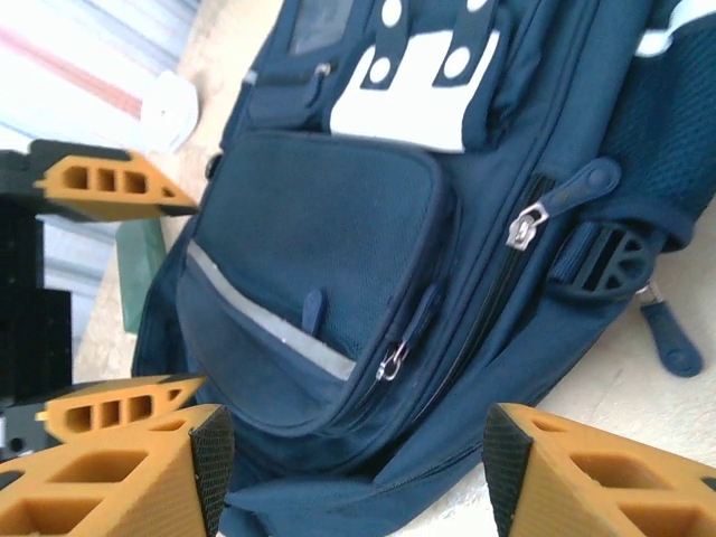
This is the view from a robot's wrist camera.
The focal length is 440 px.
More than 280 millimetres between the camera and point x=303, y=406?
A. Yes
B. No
B
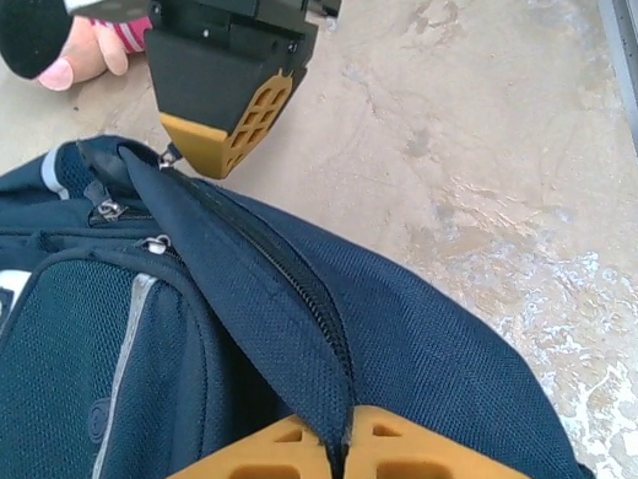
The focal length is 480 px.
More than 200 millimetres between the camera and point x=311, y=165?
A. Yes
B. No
A
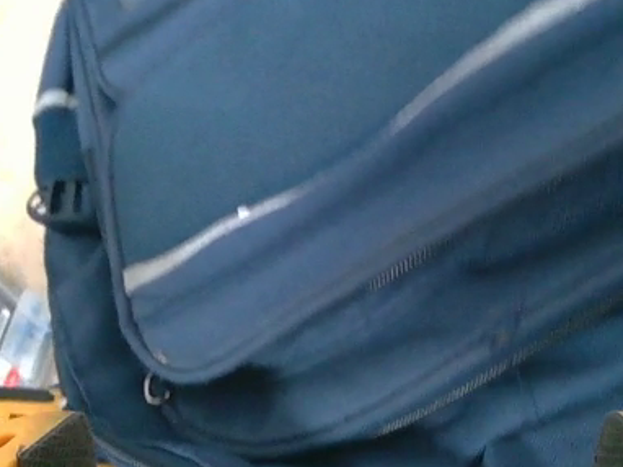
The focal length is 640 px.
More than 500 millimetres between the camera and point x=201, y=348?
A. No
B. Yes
A
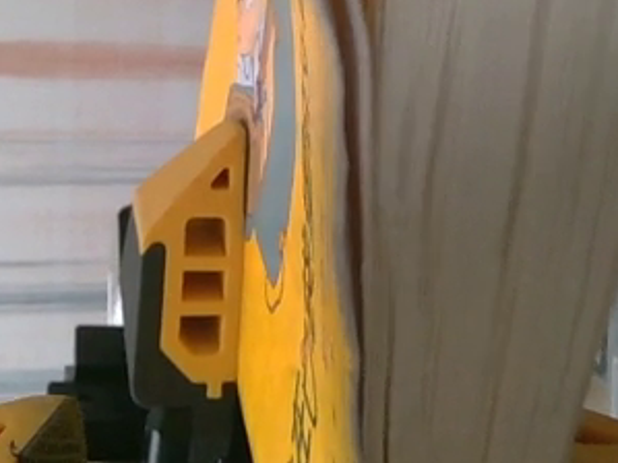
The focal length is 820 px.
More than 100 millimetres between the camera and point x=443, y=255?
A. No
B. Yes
A
